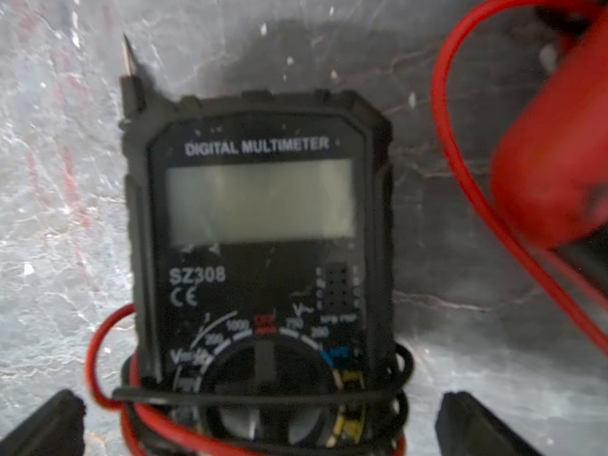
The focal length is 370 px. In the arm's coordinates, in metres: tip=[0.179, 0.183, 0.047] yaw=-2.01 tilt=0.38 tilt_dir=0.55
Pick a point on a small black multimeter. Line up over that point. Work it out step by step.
Small black multimeter: at (256, 207)
Going straight down, the gripper lands at: (271, 406)
Gap right in the image ~ -0.005 m
Gap up in the image ~ 0.050 m
Image right, in the arm's axes = (cos(yaw), sin(yaw)) = (cos(-2.01), sin(-2.01)) = (-0.425, -0.905)
Image up, in the arm's axes = (-sin(yaw), cos(yaw)) = (0.905, -0.425)
Move = gap right * image right + gap up * image up = -0.005 * (-0.425, -0.905) + 0.050 * (0.905, -0.425) = (0.047, -0.017) m
Target = tip + move = (0.179, 0.183) + (0.047, -0.017) = (0.226, 0.166) m
Length of the move = sqrt(0.047**2 + (-0.017)**2) = 0.050 m
Lined up already (within 0.02 m)? 0.050 >= 0.02, so no
